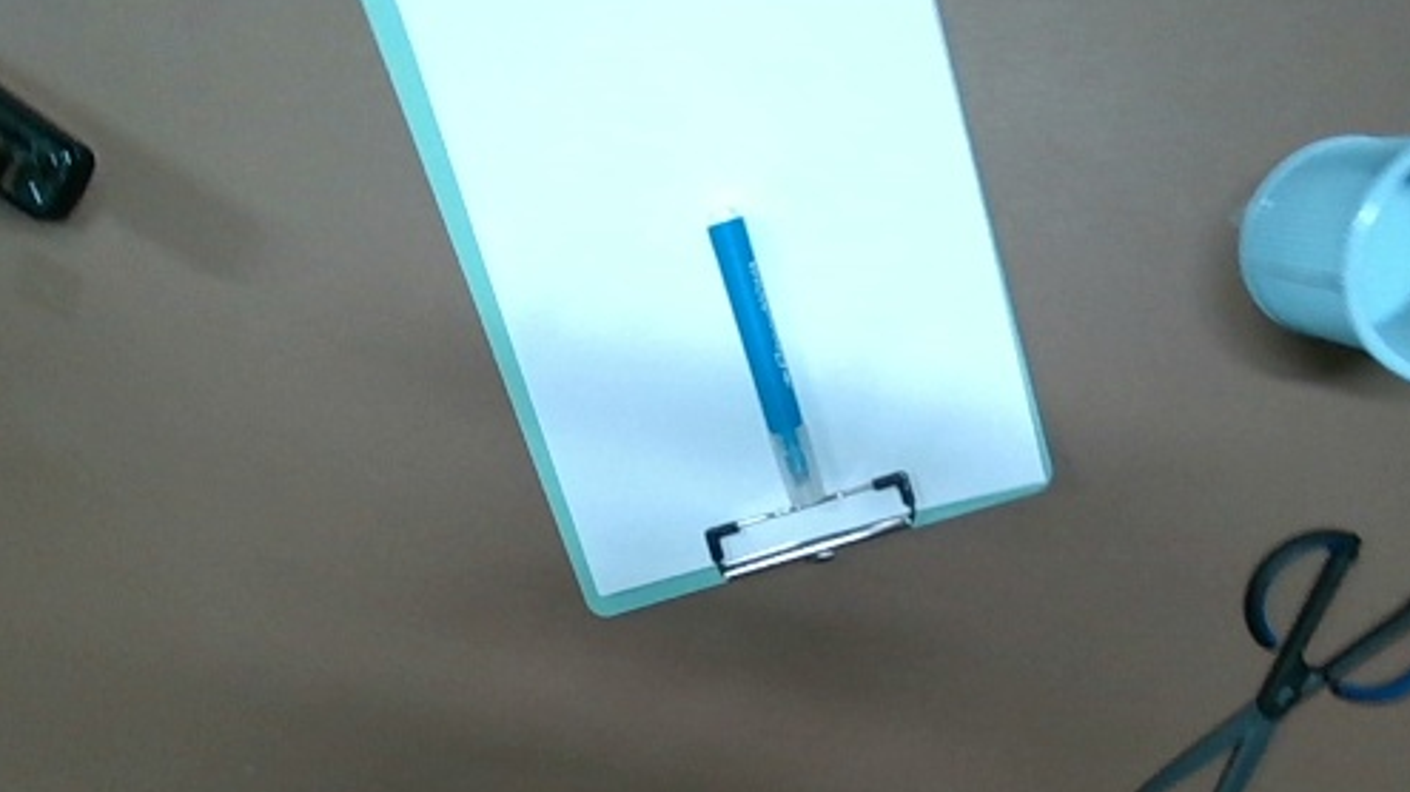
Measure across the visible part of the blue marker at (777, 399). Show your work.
Real size ≈ 12.9 cm
Opposite edges: (724, 219), (809, 503)
Size in the image = √((809 - 724)² + (503 - 219)²) = 296 px
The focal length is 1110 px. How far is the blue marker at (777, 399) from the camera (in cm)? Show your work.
Distance = focal length × real size / size in the image = 1110 × 12.9 / 296 = 48.4 cm
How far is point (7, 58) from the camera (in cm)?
46.6
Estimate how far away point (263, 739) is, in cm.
54.9
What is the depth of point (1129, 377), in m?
0.48
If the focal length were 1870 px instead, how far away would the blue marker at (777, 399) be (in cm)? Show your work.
Distance = focal length × real size / size in the image = 1870 × 12.9 / 296 = 81.5 cm
